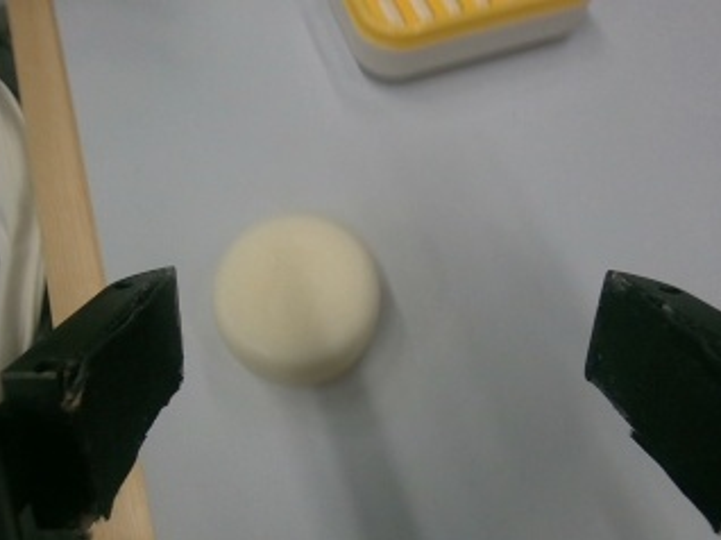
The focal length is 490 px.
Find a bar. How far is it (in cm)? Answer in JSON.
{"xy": [300, 298], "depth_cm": 17.9}
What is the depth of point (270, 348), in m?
0.173
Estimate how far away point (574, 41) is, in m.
0.276
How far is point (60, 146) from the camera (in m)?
0.248
